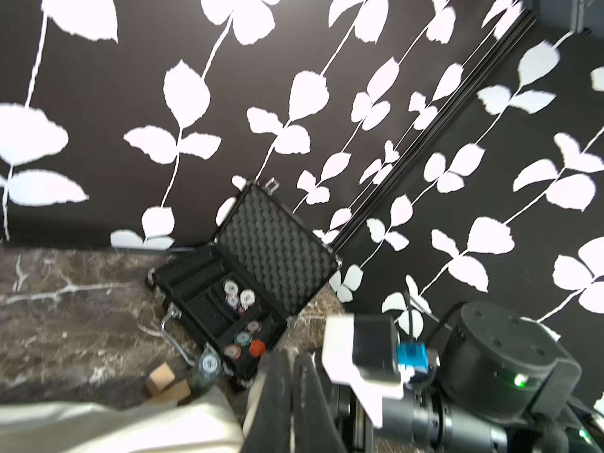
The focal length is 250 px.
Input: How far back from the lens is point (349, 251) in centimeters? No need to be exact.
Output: ~103 cm
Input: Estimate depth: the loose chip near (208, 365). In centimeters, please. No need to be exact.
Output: ~44 cm
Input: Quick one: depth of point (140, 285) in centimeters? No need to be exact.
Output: ~53 cm
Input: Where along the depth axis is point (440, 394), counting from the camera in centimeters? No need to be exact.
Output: ~21 cm
